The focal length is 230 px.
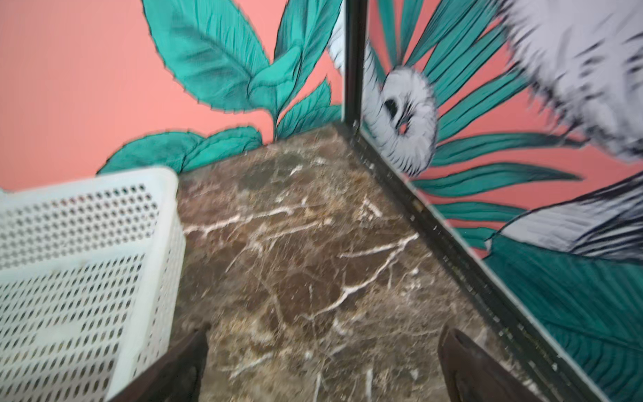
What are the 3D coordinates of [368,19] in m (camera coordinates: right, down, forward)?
(0.080, -0.287, 0.403)

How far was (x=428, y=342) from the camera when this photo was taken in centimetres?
25.3

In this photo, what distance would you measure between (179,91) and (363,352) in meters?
0.446

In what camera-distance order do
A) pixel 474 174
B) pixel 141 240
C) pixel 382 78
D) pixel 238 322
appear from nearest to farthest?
pixel 238 322 → pixel 474 174 → pixel 141 240 → pixel 382 78

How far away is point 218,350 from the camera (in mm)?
264

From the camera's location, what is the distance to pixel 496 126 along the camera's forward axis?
27.2cm

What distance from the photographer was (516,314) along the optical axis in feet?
0.980

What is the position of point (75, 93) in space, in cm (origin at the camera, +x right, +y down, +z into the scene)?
(-35.1, -14.2, 33.8)

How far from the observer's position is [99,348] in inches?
10.81

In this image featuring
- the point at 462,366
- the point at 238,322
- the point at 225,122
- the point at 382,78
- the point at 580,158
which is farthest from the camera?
the point at 225,122

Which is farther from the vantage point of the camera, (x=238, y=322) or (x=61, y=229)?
(x=61, y=229)

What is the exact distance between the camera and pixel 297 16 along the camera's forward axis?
38.6 centimetres

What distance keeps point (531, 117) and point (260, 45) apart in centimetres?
38.4

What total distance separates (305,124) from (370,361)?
0.426m

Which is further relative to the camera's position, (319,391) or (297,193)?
(297,193)

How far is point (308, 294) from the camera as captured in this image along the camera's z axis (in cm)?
29.4

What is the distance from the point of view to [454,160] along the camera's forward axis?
335 millimetres

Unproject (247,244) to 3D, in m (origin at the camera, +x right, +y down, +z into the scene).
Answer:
(-0.109, 0.060, 0.344)

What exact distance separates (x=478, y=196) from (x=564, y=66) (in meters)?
0.155

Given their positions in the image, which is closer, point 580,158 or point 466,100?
point 580,158

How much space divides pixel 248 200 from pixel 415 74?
32.1 cm

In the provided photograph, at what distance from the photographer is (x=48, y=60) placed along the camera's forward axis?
1.009 feet

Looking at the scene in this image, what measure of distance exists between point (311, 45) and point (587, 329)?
0.523 metres
